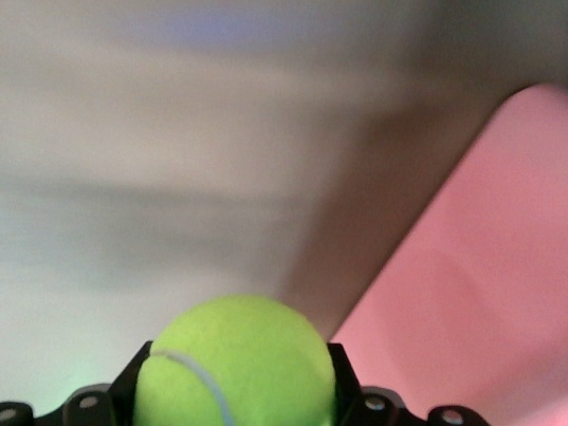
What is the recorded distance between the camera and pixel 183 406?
112mm

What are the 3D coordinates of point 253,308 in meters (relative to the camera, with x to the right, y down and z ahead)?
(-0.010, 0.032, 0.136)

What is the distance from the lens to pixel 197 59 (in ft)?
0.527

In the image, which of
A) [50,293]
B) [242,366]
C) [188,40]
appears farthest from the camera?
[50,293]

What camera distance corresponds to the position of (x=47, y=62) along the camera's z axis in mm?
152

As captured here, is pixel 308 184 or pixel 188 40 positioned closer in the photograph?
pixel 188 40

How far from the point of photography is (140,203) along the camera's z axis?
205 millimetres

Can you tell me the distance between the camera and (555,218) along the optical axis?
15.7 centimetres

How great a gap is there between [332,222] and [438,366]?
91 mm

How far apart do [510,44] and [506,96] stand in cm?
2.6

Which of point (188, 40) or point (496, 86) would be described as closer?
point (188, 40)

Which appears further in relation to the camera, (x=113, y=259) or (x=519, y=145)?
(x=113, y=259)

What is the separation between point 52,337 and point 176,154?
0.580 feet

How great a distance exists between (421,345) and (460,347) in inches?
1.08

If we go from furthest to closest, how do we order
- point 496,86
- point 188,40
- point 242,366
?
1. point 496,86
2. point 188,40
3. point 242,366

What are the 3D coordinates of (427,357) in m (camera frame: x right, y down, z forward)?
(0.071, 0.072, 0.204)

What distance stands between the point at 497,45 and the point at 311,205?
113mm

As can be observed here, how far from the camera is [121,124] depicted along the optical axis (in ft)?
0.571

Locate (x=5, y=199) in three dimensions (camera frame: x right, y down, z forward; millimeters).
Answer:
(-133, -7, 190)

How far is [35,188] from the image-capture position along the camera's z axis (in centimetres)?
18.9

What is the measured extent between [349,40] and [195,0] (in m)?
0.062

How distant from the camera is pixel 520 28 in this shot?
0.174 metres

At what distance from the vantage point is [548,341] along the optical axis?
14.8 cm
